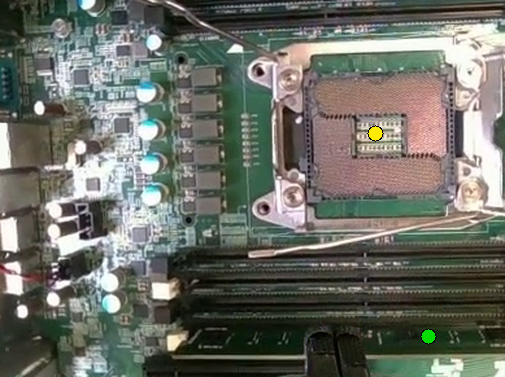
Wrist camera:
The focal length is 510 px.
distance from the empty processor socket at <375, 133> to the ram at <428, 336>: 0.081 m
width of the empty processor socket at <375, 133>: 0.057 m
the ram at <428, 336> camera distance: 0.193 m
